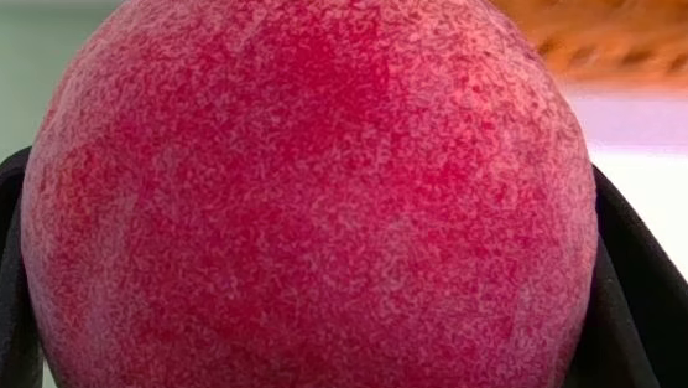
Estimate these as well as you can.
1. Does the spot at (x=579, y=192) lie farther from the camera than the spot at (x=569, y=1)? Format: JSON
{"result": false}
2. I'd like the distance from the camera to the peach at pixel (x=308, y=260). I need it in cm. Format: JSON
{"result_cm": 7.6}
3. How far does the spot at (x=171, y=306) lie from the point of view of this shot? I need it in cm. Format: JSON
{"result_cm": 7.7}
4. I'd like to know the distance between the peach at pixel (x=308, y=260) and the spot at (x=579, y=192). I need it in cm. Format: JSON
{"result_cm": 3.3}
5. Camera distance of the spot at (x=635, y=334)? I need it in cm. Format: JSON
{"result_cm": 9.4}
